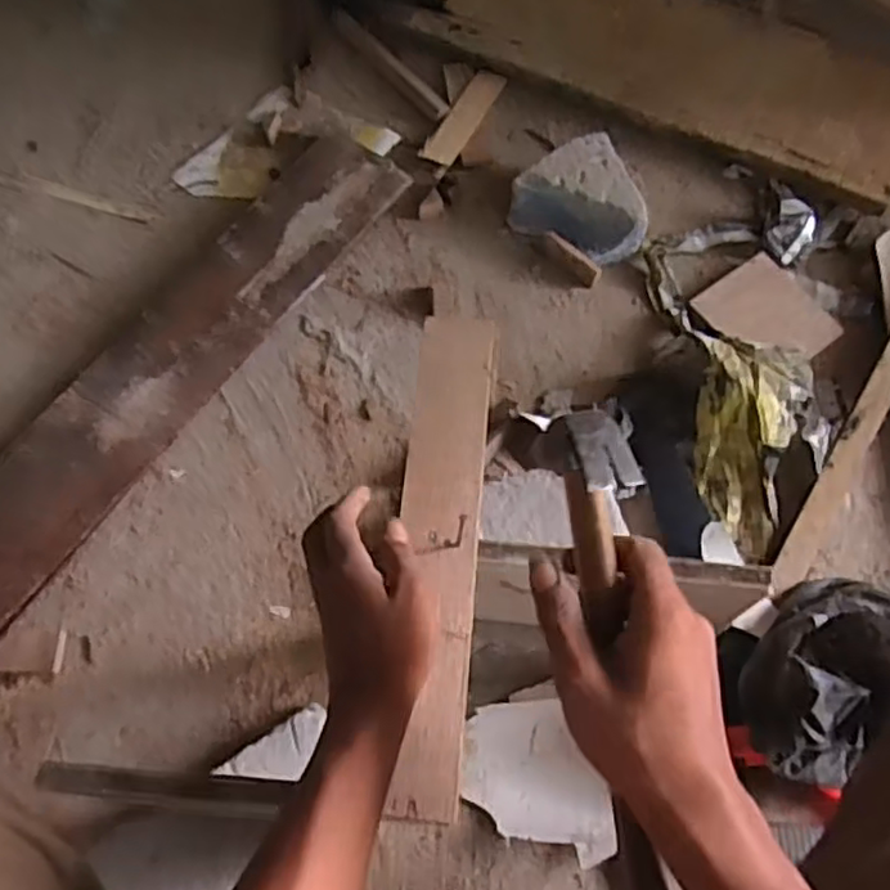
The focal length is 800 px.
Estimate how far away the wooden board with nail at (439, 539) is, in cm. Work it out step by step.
Endpoints: (455, 316), (414, 821)
Real size ≈ 33.0 cm
Apparent size = √((455 − 414)² + (821 − 316)²) = 507 px
Depth = focal length × real size ÷ apparent size = 800 × 33.0 ÷ 507 = 52.1 cm
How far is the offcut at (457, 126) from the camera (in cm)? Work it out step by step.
Endpoints: (495, 73), (431, 162)
Real size ≈ 13.3 cm
Apparent size = √((495 − 431)² + (162 − 73)²) = 110 px
Depth = focal length × real size ÷ apparent size = 800 × 13.3 ÷ 110 = 96.7 cm
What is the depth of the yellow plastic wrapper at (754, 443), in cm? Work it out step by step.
Endpoints: (759, 346), (762, 564)
Real size ≈ 21.0 cm
Apparent size = √((762 − 759)² + (564 − 346)²) = 218 px
Depth = focal length × real size ÷ apparent size = 800 × 21.0 ÷ 218 = 77.1 cm
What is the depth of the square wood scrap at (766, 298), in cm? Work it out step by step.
Endpoints: (729, 271), (811, 359)
Real size ≈ 12.8 cm
Apparent size = √((811 − 729)² + (359 − 271)²) = 120 px
Depth = focal length × real size ÷ apparent size = 800 × 12.8 ÷ 120 = 85.3 cm
